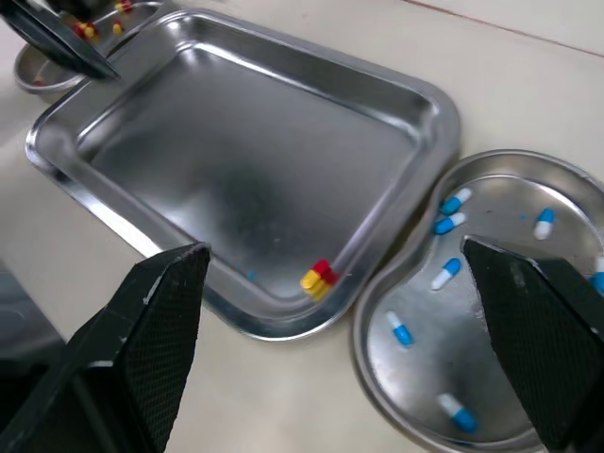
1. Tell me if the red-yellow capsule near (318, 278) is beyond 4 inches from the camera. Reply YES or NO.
YES
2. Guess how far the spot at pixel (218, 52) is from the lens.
13.8 inches
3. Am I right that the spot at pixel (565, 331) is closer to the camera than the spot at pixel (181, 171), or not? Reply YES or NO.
YES
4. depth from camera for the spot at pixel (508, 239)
8.5 inches
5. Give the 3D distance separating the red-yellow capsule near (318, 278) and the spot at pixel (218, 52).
10.0 inches
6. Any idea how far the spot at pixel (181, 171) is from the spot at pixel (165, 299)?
9.2 inches
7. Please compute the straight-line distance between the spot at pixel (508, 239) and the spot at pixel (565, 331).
6.7 inches
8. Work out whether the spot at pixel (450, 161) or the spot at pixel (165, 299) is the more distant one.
The spot at pixel (450, 161)
